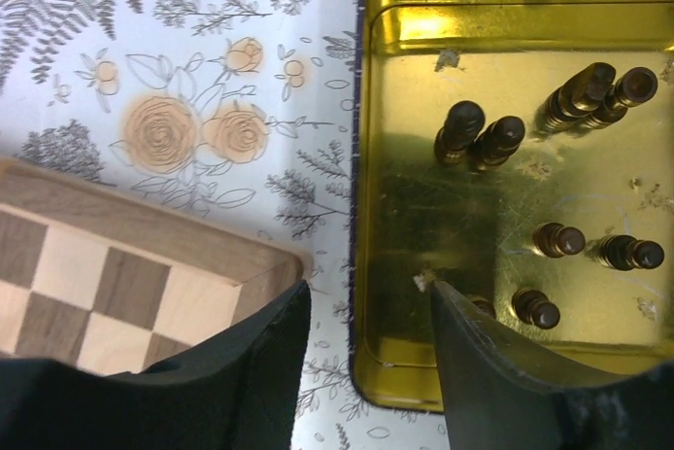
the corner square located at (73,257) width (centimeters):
3
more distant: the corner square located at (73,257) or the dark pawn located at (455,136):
corner square
